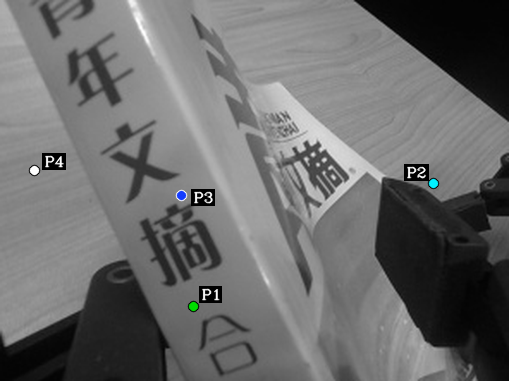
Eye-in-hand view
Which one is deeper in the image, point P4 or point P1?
point P4
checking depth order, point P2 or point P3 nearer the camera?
point P3
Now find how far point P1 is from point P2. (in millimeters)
243 mm
